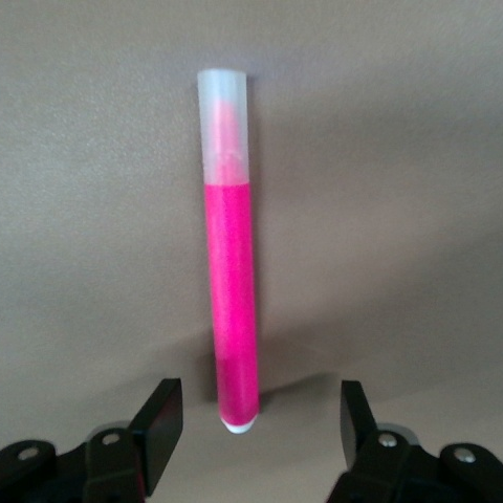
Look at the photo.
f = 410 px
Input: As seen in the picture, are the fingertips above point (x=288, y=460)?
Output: Yes.
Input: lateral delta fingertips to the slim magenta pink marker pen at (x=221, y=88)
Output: Left: 1.1 centimetres.
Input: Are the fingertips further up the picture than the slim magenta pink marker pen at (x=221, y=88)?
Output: No.
